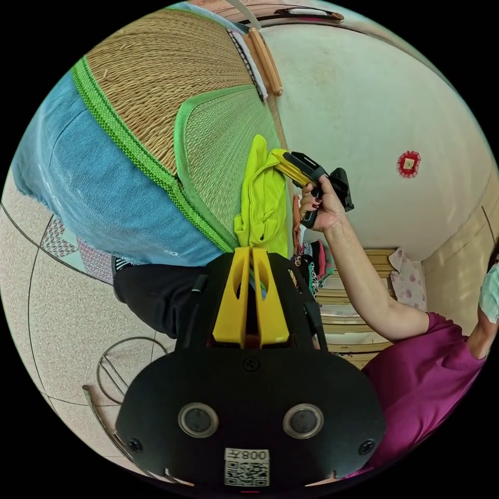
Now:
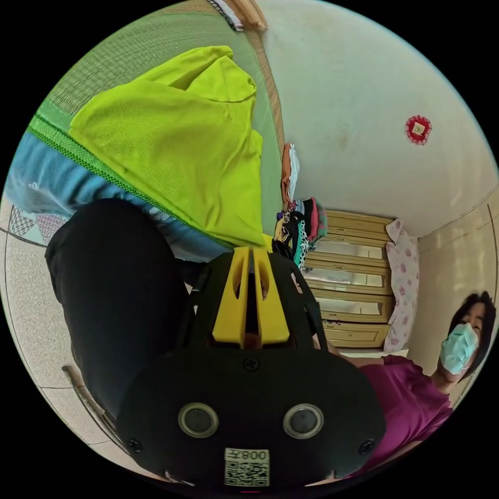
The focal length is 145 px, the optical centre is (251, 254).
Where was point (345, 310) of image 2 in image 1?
[356, 342]
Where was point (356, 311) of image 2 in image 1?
[368, 342]
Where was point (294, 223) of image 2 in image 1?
[305, 266]
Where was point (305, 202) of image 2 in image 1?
[312, 244]
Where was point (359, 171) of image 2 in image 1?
[359, 212]
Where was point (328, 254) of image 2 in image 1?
[336, 290]
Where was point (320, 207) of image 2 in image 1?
[326, 248]
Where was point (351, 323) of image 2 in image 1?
[362, 353]
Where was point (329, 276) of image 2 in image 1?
[339, 311]
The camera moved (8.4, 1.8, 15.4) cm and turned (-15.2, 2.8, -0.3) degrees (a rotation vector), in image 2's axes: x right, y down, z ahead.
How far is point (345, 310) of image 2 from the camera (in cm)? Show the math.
In image 1: (356, 342)
Lens distortion: too large to triangulate
Depth by eye ≈ 163.5 cm
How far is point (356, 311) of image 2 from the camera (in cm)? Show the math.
In image 1: (368, 342)
Lens distortion: too large to triangulate
Depth by eye ≈ 157.9 cm
